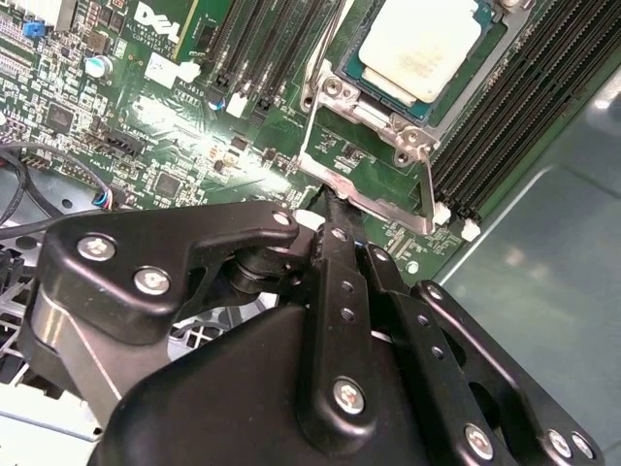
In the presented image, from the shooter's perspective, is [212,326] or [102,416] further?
[212,326]

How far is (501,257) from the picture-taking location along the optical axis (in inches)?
7.83

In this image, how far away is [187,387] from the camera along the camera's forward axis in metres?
0.057

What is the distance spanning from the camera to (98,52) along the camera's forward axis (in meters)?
0.172

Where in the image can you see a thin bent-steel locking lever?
(389,209)

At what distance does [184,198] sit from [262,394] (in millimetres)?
163

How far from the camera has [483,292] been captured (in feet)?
0.654

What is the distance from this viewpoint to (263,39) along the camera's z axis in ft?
0.555

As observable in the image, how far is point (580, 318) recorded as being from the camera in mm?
147

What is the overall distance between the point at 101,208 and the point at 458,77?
185mm

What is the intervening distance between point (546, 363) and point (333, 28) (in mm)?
166

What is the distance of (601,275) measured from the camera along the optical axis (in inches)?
5.82

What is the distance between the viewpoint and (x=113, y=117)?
18.6 cm

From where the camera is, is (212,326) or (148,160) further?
(212,326)

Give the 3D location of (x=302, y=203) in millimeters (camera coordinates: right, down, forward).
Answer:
(-3, -15, 211)

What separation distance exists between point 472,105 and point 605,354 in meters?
0.120

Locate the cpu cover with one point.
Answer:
(378, 116)

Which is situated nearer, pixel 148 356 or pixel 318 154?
pixel 148 356

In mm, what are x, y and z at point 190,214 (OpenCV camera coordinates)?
(-29, -4, 94)
